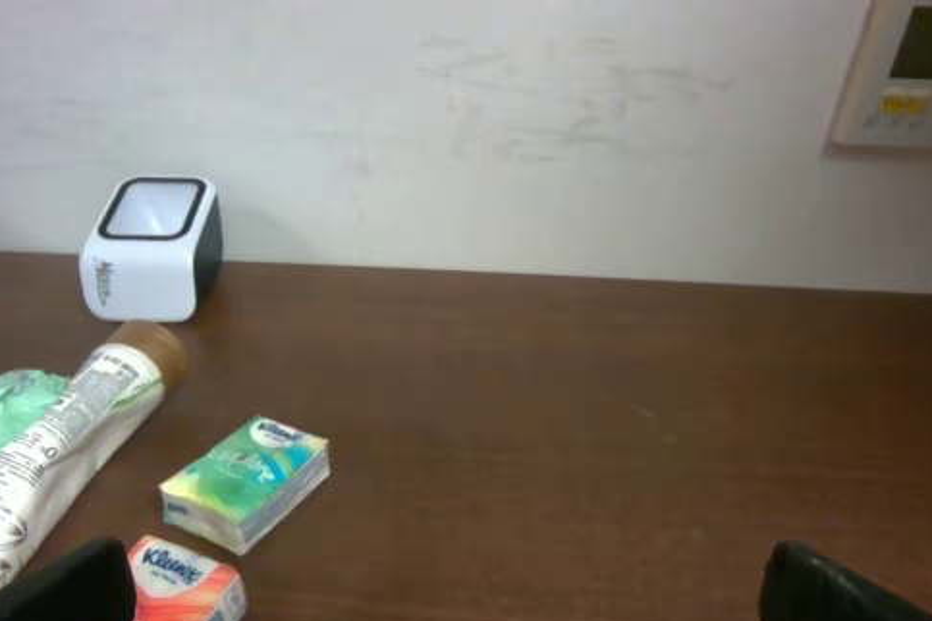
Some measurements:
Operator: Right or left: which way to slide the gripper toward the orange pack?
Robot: left
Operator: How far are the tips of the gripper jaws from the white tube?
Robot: 279 mm
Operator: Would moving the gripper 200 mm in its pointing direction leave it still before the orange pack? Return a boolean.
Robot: false
